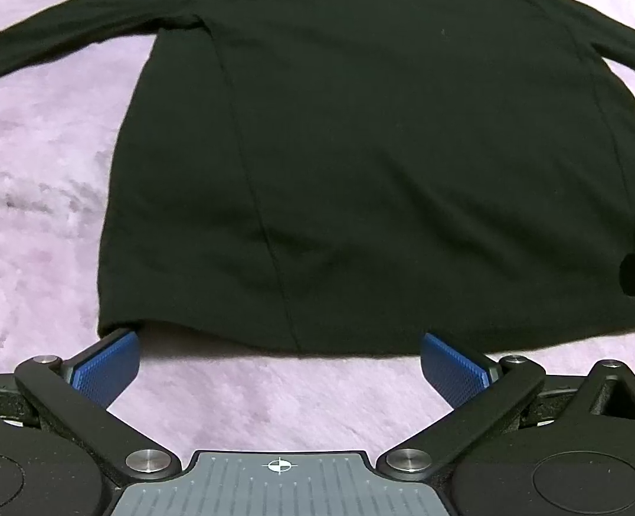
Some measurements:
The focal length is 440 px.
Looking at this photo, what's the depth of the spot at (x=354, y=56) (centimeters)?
It's 33.4 centimeters away.
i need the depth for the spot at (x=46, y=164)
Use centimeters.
27.5 centimeters, roughly.
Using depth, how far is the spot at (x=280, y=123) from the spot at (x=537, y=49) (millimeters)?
That's roughly 274 millimeters.
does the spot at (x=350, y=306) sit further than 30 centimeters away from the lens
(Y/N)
N.
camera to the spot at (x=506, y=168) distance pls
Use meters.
Somewhere near 0.280 meters.
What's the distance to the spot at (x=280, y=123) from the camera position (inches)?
11.5 inches or so.
